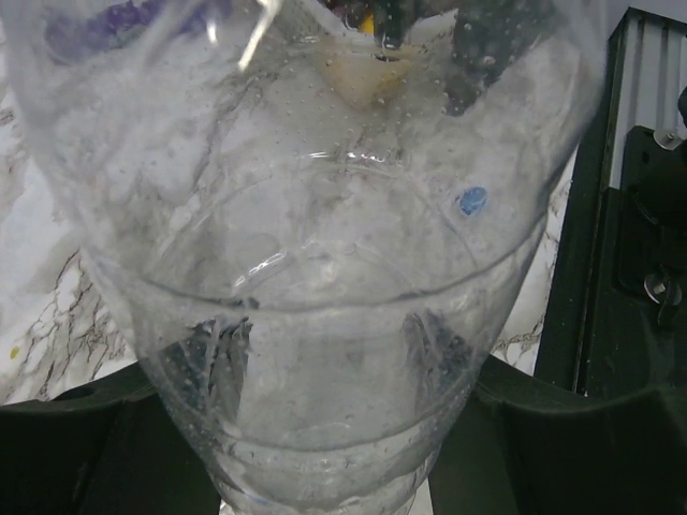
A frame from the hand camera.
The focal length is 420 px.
Looking at point (53, 325) and point (546, 295), what sits nearer the lens is point (53, 325).
Comparing point (143, 436) and point (0, 337), the smaller distance from the camera belongs to point (143, 436).
Point (24, 365) is at a depth of twenty-seven centimetres.
From the viewpoint of this photo, point (42, 263) is thirty-one centimetres away.
As the crow flies, point (480, 500) to point (42, 263) is thirty-four centimetres.
Measured from the camera, point (480, 500) is seven centimetres away.
